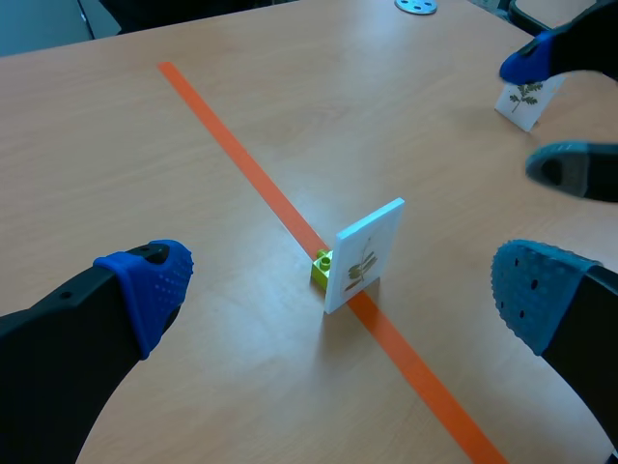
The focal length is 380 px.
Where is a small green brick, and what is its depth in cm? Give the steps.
Pixel: (322, 268)
Edge pixels: (318, 284), (324, 251)
Apparent size = √((324 − 318)² + (284 − 251)²) = 34 px
True size ≈ 2.8 cm
Distance from the camera = focal length × true size ÷ apparent size = 380 × 2.8 ÷ 34 = 31.3 cm
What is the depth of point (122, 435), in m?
0.237
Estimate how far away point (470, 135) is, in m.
0.434
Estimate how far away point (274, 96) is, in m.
0.443
